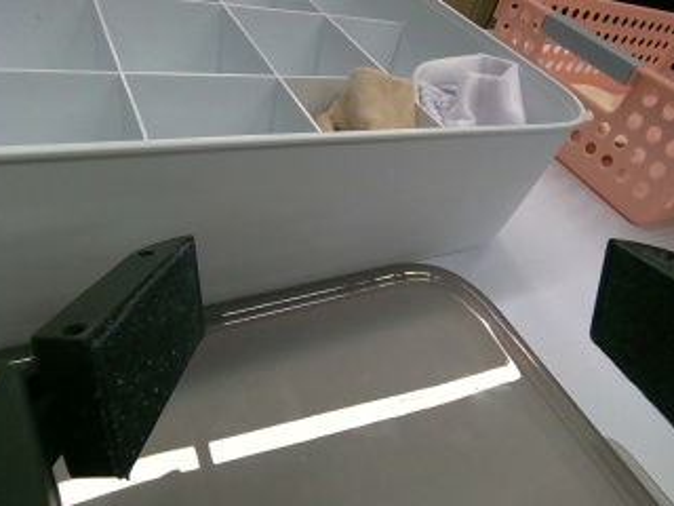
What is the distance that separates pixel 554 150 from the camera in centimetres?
19.3

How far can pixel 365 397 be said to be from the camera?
6.27 inches

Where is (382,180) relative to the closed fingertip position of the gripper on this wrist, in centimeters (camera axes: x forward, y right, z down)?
(4.2, 0.2, -3.2)

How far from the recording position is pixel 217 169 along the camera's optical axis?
0.397 ft

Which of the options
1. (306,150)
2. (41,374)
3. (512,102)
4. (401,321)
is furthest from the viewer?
(512,102)

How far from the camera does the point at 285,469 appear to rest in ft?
0.448

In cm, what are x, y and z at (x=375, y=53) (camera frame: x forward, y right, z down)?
(30.6, 2.6, -13.4)

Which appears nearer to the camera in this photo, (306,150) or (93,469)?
(93,469)

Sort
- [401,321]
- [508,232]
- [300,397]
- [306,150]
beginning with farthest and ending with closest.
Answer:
[508,232]
[401,321]
[300,397]
[306,150]

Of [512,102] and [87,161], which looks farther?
[512,102]

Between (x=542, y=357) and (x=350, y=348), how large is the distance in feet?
0.289

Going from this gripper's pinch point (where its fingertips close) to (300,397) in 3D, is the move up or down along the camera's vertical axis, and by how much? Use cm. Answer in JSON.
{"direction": "down", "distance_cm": 4.1}

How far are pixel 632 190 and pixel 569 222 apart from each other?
0.053m

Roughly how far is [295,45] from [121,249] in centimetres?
19.6

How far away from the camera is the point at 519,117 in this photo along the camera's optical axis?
220mm

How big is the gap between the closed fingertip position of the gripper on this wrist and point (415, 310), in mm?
83

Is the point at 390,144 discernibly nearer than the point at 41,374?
No

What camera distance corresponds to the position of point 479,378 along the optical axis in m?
0.175

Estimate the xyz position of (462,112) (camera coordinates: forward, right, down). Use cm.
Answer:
(22.0, 6.1, -6.8)

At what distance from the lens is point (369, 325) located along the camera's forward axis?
0.596ft

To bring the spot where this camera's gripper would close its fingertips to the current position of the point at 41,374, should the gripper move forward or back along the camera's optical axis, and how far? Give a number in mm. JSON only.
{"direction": "back", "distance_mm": 50}

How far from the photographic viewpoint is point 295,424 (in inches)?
5.78

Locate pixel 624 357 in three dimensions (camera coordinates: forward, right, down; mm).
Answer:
(88, 57, 21)

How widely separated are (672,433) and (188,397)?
192 millimetres

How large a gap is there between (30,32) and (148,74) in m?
0.088

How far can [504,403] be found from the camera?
17.0cm

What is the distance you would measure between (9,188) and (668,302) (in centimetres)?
13.2
